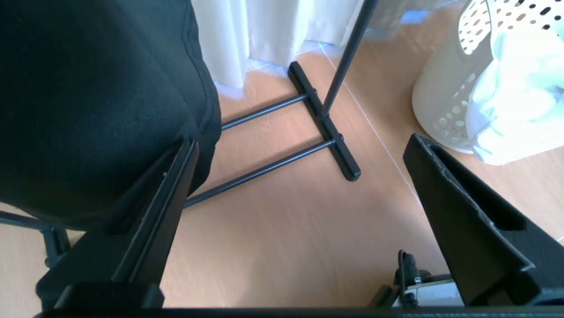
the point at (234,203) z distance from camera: 76.1 cm
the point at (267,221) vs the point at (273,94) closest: The point at (267,221)
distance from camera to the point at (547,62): 56.4 cm
